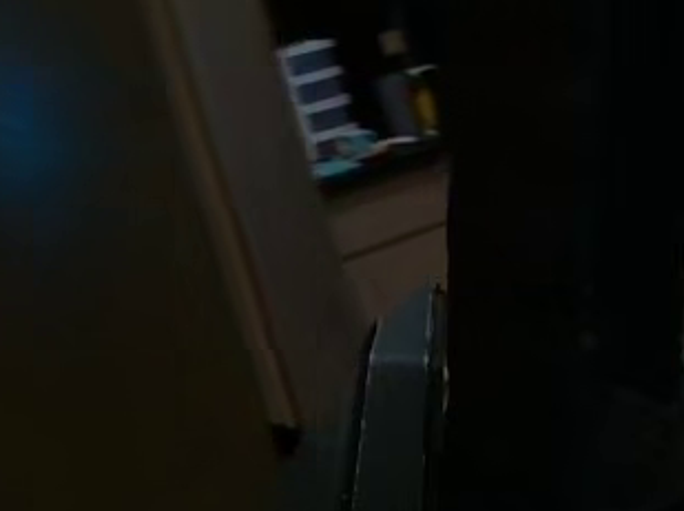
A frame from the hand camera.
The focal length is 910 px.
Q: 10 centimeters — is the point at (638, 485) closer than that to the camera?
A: yes
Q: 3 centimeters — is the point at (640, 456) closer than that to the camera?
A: no
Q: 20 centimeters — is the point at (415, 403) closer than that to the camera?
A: yes
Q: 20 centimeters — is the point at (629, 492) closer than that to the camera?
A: yes
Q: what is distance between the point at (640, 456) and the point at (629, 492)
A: 3 millimeters
